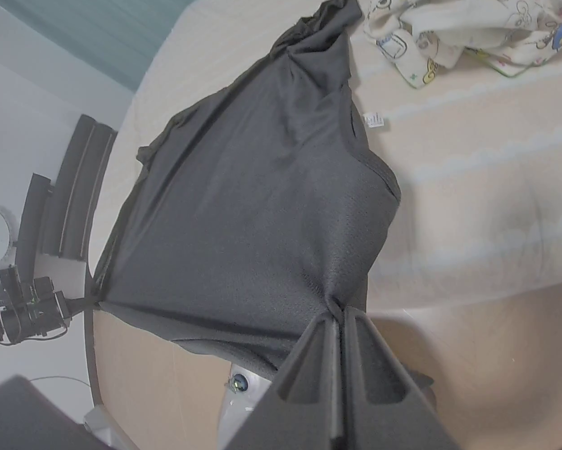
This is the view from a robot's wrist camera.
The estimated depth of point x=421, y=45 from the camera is 14.5 cm.
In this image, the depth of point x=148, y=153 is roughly 49.5 cm.
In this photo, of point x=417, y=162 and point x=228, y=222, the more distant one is point x=228, y=222.
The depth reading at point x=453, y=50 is 14.5 cm.
